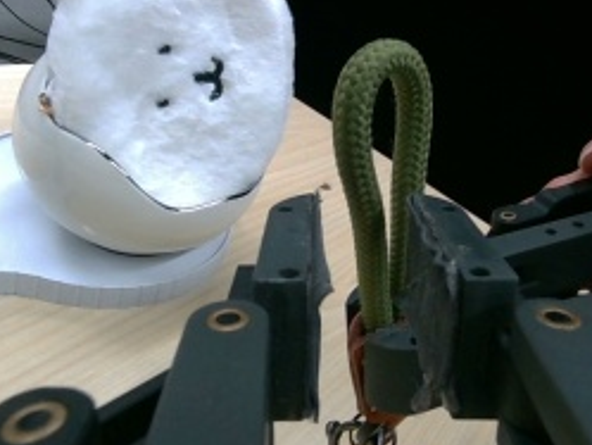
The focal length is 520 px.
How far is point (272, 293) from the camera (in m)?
0.08
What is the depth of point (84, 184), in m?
0.24
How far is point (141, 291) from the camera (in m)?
0.28
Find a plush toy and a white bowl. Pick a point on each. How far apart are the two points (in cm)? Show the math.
Plush toy: pixel (167, 63), depth ≈ 26.1 cm
White bowl: pixel (91, 196), depth ≈ 24.0 cm
Difference across the image ≈ 7.4 cm
Depth difference = 26.1 - 24.0 = 2.1 cm
Total distance = √(difference across the image² + depth difference²) = √(7.4² + 2.1²) = 7.7 cm
